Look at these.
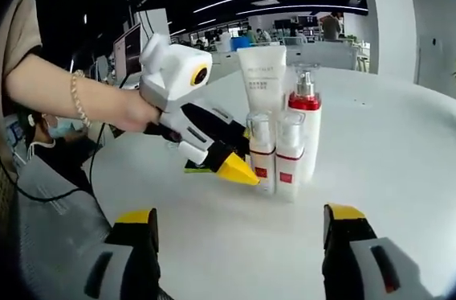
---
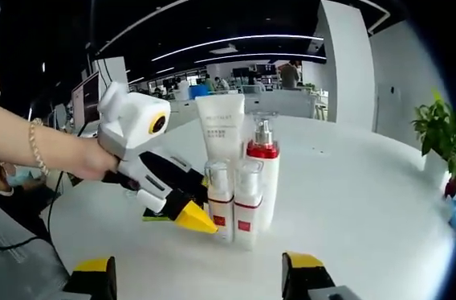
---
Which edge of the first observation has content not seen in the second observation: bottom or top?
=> bottom
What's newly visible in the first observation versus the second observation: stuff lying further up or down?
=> down
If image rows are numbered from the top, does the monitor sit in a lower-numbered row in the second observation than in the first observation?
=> no
